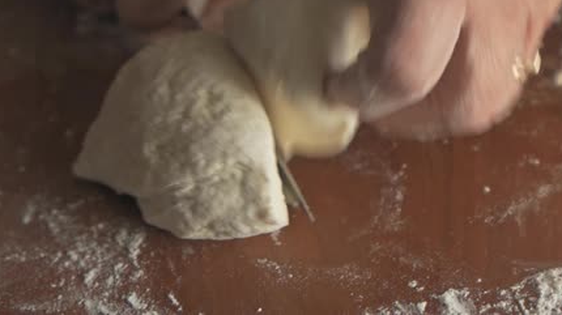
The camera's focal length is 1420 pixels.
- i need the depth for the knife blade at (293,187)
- 20.2 inches
